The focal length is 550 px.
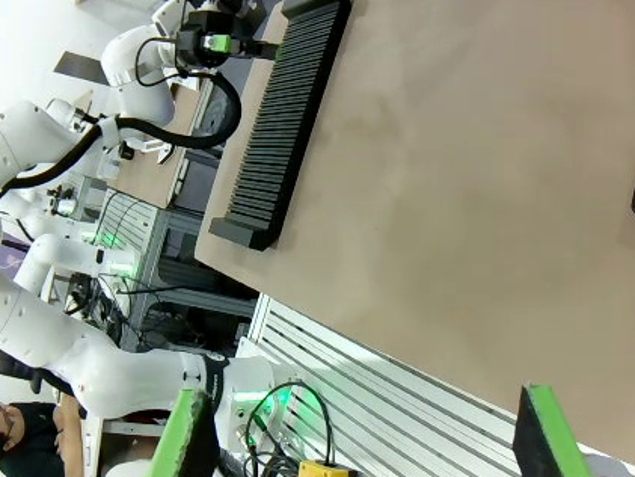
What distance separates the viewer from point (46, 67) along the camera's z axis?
13.823 feet

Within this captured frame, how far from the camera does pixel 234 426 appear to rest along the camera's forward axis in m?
0.990

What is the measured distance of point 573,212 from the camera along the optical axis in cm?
46.5

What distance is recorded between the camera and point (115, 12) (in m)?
4.459

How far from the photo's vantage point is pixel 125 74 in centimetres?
79.5

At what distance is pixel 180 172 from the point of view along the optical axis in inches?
75.43

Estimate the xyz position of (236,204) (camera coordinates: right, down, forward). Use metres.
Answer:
(-0.149, -0.062, 0.983)

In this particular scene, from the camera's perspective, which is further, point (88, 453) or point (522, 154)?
point (88, 453)

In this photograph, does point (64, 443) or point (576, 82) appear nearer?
point (576, 82)

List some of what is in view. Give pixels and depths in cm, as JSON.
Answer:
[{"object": "rack", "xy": [279, 106], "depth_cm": 94.8}]

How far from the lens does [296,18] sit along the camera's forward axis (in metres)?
0.990

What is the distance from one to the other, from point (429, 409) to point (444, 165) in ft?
1.148

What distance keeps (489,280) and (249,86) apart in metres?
0.782

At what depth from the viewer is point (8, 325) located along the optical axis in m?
0.751

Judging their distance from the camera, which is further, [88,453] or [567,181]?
[88,453]

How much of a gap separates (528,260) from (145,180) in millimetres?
1908

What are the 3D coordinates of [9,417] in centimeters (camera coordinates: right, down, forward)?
(-138.2, 78.6, 206.3)

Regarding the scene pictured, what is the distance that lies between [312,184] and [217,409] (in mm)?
461
